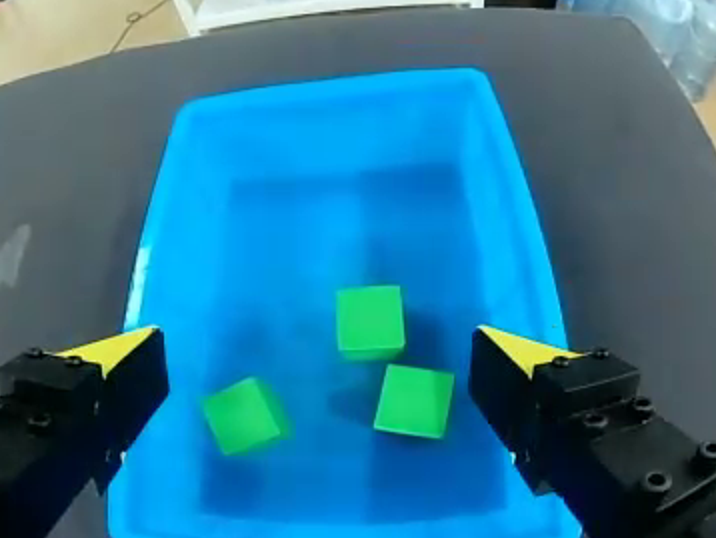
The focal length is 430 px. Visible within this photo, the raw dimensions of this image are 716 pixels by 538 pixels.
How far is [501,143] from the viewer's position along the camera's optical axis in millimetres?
177

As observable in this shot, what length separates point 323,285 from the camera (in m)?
0.23

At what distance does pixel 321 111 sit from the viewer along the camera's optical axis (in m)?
0.21

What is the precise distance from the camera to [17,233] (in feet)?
0.91

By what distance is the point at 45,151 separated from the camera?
0.31m

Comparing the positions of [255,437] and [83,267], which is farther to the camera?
[83,267]

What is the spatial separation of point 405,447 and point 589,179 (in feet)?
0.65

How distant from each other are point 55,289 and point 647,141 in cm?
44.9

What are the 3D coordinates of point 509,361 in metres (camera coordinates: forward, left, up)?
(0.096, -0.036, -0.023)

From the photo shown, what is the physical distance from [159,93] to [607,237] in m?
0.37

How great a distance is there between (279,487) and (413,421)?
0.08m

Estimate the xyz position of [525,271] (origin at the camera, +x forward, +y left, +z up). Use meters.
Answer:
(0.164, -0.068, -0.003)

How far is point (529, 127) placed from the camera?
267mm

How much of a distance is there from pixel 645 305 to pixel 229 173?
0.27 m

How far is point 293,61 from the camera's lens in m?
0.32

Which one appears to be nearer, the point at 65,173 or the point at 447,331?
the point at 447,331

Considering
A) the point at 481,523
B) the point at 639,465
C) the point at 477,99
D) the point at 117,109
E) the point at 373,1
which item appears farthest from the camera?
the point at 373,1

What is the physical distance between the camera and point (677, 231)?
0.22 metres

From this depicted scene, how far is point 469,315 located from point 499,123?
9.8 cm

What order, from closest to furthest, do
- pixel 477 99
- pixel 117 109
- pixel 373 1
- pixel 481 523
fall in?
pixel 481 523
pixel 477 99
pixel 117 109
pixel 373 1

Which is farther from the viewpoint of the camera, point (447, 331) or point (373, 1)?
point (373, 1)

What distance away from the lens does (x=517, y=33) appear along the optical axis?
0.31m

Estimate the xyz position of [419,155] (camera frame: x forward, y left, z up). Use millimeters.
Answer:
(246, -37, 68)
